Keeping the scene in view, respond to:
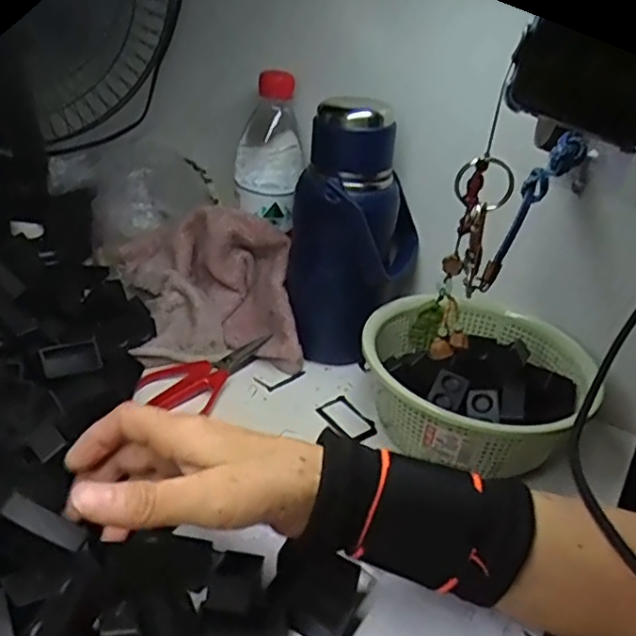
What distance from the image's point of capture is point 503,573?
0.310 meters

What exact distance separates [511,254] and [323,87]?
0.242m

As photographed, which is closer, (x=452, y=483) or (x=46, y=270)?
(x=452, y=483)

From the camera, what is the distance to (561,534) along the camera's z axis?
0.305 m

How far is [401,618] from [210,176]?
0.476 meters

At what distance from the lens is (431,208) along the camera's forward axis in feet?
1.758

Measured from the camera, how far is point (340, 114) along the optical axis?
0.500 m

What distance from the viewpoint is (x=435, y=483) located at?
1.007 feet

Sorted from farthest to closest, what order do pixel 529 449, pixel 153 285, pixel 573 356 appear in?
pixel 153 285, pixel 573 356, pixel 529 449

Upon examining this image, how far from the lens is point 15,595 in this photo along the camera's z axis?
29.9 centimetres

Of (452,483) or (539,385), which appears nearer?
(452,483)

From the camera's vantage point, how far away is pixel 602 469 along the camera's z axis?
54.8cm

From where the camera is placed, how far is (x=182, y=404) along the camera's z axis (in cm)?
51.2

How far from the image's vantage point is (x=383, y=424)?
515 millimetres

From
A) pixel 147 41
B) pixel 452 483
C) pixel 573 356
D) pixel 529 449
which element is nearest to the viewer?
pixel 452 483

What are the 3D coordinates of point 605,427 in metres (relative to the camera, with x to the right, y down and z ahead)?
(0.250, 0.095, 0.561)

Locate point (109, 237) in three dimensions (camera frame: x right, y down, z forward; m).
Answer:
(-0.211, -0.082, 0.656)

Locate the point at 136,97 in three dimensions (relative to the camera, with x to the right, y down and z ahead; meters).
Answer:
(-0.179, -0.218, 0.640)

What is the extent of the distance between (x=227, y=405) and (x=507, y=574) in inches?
11.16

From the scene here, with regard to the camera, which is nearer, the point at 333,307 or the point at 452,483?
the point at 452,483

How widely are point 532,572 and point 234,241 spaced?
0.396 m

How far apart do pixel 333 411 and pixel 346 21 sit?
1.049 feet

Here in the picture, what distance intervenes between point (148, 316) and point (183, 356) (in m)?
0.048
